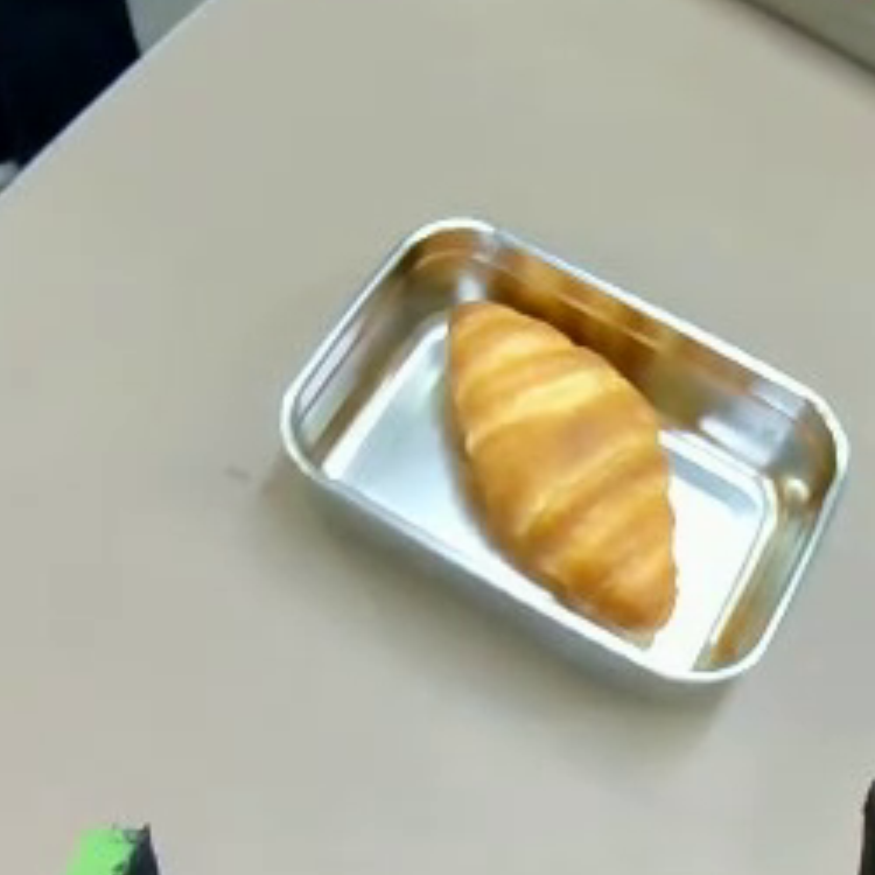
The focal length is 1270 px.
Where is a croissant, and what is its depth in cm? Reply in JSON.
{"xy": [568, 470], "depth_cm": 44.8}
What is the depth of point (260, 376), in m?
0.50
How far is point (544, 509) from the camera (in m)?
0.45
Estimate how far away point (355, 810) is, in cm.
42.6
